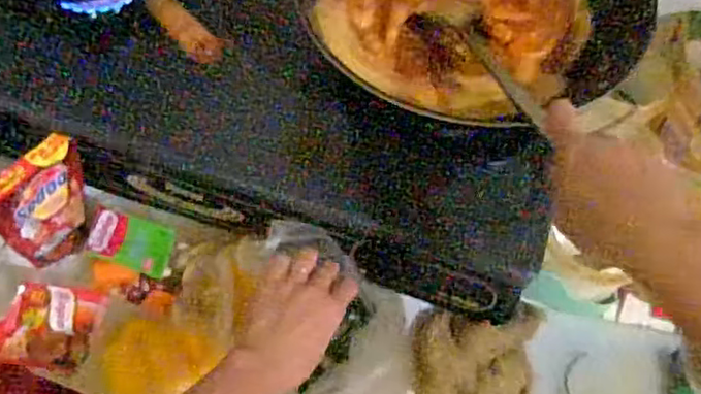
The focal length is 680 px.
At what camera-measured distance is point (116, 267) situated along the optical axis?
68.1cm

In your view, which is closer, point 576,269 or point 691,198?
point 576,269

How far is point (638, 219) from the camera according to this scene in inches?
31.44

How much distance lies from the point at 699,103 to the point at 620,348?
0.28 metres

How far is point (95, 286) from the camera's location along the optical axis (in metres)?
0.67

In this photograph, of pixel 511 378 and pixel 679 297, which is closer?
pixel 511 378

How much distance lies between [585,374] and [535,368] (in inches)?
1.93

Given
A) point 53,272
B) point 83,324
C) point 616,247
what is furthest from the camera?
point 616,247

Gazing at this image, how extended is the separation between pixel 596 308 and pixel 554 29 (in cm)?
28.8

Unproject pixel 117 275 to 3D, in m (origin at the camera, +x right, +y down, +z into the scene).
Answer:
(-0.236, 0.080, 0.678)

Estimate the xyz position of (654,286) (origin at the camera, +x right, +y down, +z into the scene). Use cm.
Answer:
(34.8, 10.3, 78.3)

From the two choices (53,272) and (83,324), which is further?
(53,272)

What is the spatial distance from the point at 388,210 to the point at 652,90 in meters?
0.34

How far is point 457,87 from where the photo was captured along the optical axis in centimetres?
67.8

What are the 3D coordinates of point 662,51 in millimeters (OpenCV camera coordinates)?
(345, -162, 756)

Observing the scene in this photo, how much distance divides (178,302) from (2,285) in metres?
0.19

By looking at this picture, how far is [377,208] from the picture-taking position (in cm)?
69.6

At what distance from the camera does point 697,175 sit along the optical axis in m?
0.76

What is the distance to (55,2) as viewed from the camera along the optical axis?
0.73 m

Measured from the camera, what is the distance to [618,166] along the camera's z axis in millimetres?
807

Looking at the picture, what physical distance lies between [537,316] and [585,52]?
269 millimetres

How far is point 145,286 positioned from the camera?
2.239 ft

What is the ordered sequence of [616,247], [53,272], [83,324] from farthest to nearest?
[616,247], [53,272], [83,324]
